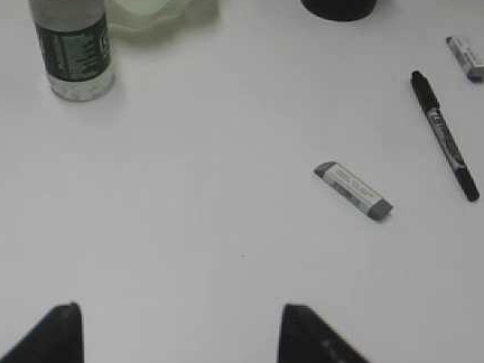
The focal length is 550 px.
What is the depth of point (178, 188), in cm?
43.3
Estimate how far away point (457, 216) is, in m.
0.417
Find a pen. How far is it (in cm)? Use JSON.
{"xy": [445, 132], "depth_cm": 46.0}
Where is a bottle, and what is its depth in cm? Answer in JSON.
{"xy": [68, 31], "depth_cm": 43.3}
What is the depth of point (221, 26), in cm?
55.7
